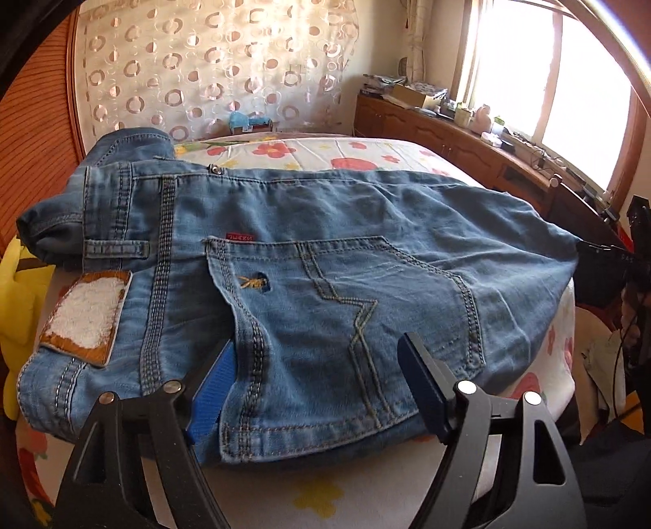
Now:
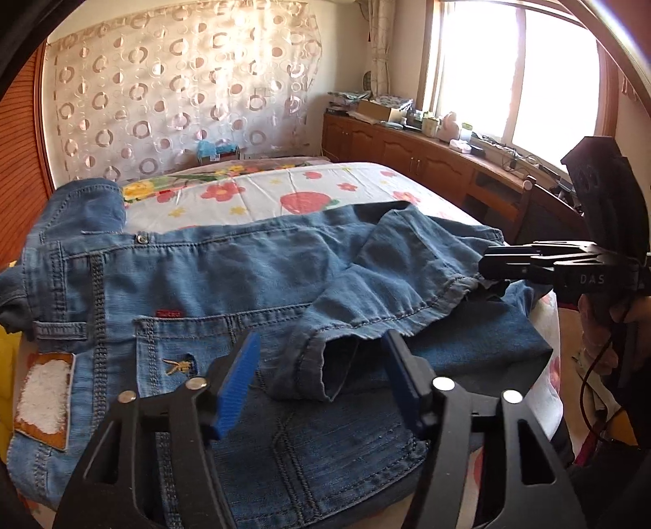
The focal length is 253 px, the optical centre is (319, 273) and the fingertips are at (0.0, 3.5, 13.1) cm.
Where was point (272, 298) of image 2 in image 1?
[338, 232]
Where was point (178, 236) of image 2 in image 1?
[248, 173]
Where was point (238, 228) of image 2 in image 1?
[304, 174]
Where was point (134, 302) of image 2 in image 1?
[202, 225]
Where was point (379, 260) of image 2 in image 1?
[433, 212]
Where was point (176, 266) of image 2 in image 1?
[248, 198]
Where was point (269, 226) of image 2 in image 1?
[332, 175]
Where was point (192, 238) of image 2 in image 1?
[261, 177]
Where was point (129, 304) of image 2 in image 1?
[197, 227]
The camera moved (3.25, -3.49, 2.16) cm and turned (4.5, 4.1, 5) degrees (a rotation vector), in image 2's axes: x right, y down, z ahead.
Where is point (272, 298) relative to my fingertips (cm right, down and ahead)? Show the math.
Same point in image 1: (338, 232)
Lens distortion: small
Without the rotation = (338, 232) rotated by (-4.5, -4.1, -5) degrees = (317, 252)
Parallax in y = 252 − 298 = -46 px
Pixels from centre = 252 − 273 = -21 px
Depth = (focal length × move down − pixels from centre × move ahead) / parallax = (253 × (-3.49) − (-21) × 2.16) / (-46) = (-882.97 − (-45.36)) / (-46) = -837.61 / (-46) = 18.2 cm
Right of the camera = (x − centre x) × depth / focal length = (272 − 319) × 18.2 / 253 = -3.4 cm
Down from the camera = (y − centre y) × depth / focal length = (298 − 273) × 18.2 / 253 = 1.8 cm
Offset = (right, down, depth) − fingertips = (-3.4, 1.8, 18.2) − (0.0, 3.5, 13.1) = (-3.4, -1.7, 5.1) cm
Is that point where the fingertips would close? no
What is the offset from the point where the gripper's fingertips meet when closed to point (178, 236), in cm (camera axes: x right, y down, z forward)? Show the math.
Same point in image 1: (248, 173)
Lens distortion: too large to triangulate
Depth ≈ 18.2 cm
Right of the camera ≈ -11.5 cm
Down from the camera ≈ -3.1 cm
Offset = (right, down, depth) − fingertips = (-11.5, -3.1, 18.2) − (0.0, 3.5, 13.1) = (-11.5, -6.6, 5.1) cm
Is that point where the fingertips would close? no
